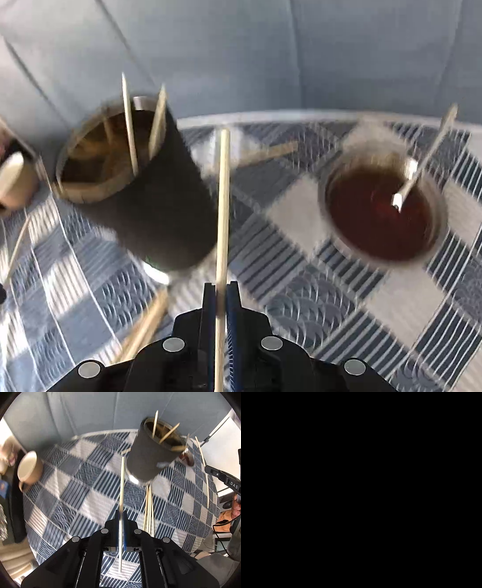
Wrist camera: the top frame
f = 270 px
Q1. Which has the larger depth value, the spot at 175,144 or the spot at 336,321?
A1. The spot at 336,321.

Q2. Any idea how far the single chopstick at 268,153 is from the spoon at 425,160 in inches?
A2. About 7.9 inches.

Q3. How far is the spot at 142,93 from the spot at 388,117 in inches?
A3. About 14.3 inches.

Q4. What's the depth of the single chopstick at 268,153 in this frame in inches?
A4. About 14.0 inches.

